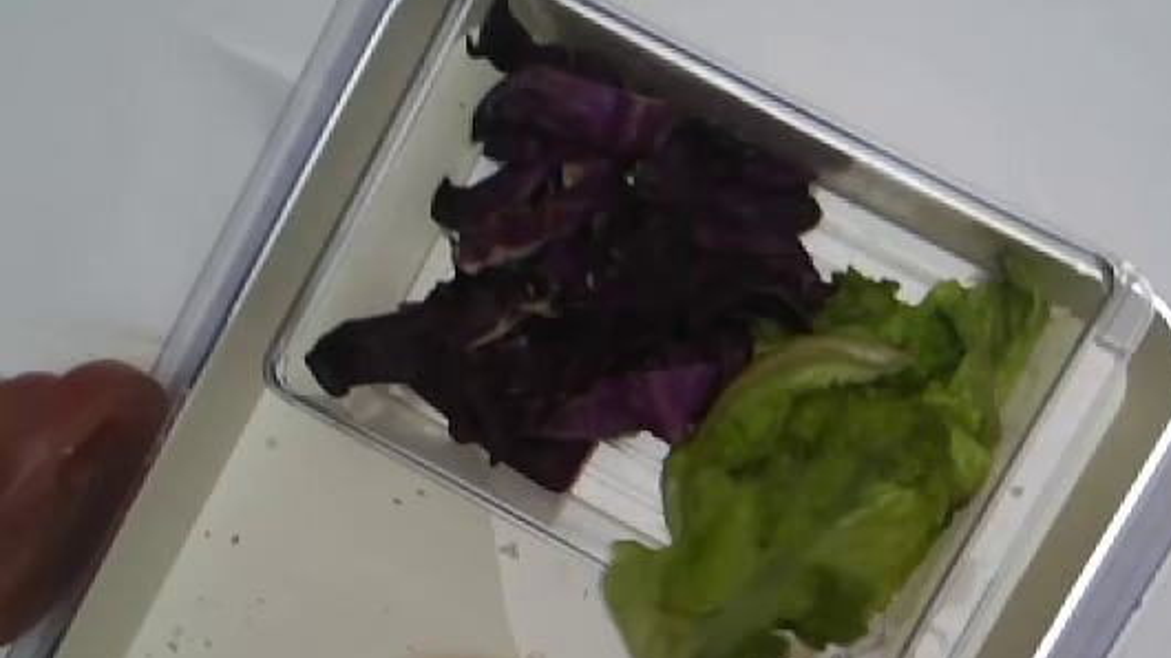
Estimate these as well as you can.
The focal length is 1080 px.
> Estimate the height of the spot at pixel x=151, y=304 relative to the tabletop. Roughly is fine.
approximately 0.00 metres
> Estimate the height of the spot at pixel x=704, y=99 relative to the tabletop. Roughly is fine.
approximately 0.02 metres
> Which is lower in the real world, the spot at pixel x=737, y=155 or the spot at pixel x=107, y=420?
the spot at pixel x=737, y=155
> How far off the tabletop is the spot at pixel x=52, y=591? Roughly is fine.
approximately 0.03 metres
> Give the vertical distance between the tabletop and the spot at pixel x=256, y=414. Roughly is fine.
approximately 0.00 metres
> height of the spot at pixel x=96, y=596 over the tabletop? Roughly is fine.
approximately 0.02 metres
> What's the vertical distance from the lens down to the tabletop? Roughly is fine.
approximately 0.33 metres
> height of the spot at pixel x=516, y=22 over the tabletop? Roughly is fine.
approximately 0.03 metres
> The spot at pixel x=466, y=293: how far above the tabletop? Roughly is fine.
approximately 0.03 metres
